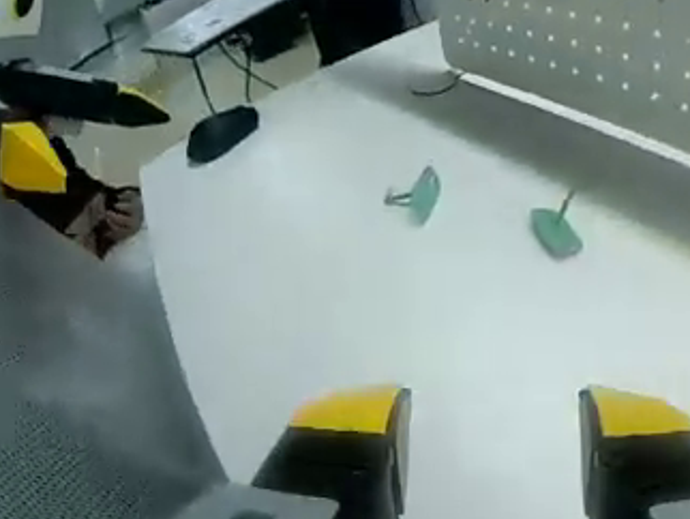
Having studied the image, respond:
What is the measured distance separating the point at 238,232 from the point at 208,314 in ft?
0.28

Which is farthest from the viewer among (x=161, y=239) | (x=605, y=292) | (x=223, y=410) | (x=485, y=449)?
(x=161, y=239)

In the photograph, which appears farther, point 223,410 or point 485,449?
point 223,410

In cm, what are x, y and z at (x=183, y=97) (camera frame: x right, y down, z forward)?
(-147.3, -127.9, 358.7)

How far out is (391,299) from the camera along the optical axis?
282 mm

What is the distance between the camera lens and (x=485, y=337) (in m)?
0.24

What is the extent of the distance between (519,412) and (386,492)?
0.15 meters

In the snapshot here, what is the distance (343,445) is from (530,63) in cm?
38.5

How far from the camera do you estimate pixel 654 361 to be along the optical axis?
18.8 centimetres

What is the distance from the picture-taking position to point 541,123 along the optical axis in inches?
14.29

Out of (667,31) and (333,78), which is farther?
(333,78)

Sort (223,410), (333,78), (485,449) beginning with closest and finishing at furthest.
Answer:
(485,449) < (223,410) < (333,78)

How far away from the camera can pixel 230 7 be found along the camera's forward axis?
2.307 feet

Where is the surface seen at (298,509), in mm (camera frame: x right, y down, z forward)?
(-10, 40, 65)

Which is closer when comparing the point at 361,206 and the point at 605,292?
the point at 605,292

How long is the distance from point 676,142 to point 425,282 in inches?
8.56

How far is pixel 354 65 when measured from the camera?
0.59 meters

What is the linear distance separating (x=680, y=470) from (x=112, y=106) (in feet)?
1.17

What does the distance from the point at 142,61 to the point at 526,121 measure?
5249 mm

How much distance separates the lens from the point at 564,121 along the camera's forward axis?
0.35 metres

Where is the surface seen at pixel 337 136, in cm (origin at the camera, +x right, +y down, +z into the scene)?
(-1.0, -12.4, 45.4)

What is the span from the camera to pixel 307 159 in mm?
437

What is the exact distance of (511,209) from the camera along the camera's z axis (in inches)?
11.84
